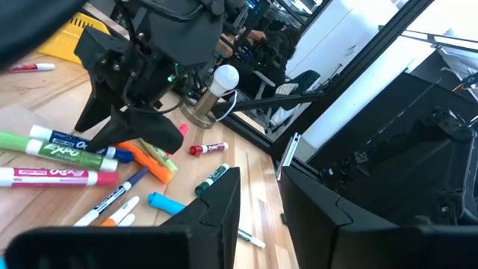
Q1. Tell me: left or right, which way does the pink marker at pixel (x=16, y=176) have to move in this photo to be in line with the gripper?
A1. Right.

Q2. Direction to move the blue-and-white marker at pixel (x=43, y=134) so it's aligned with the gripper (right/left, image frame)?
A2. Right.

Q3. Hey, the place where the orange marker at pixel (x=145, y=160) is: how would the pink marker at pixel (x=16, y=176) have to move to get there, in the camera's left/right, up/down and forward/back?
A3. 69 mm right, then 2 mm up, then 139 mm forward.

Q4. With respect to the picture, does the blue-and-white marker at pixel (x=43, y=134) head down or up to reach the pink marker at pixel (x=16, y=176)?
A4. Down.

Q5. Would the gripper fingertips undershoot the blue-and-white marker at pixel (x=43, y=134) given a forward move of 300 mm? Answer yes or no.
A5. No.

